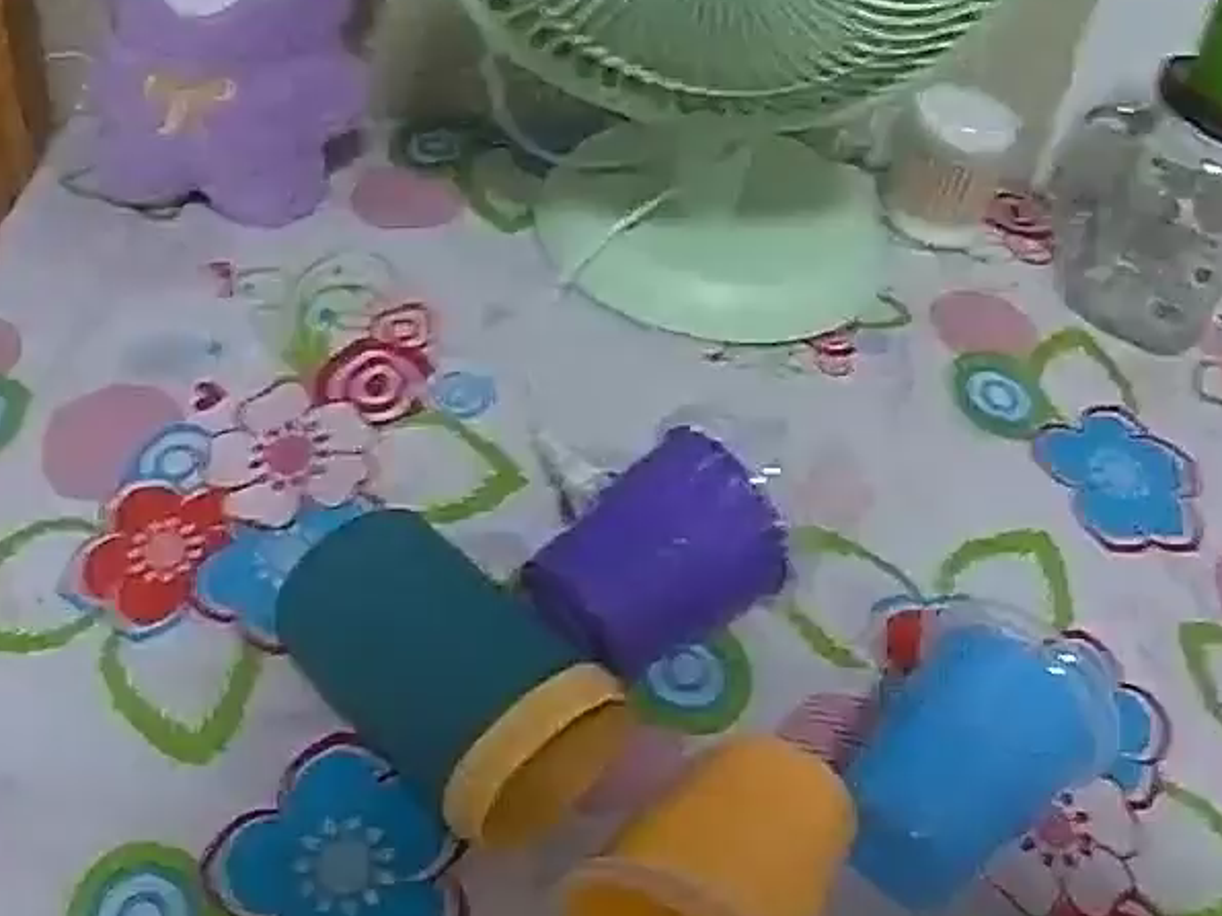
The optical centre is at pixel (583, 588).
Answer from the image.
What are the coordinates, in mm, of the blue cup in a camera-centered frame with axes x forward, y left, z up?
(377, -122, -23)
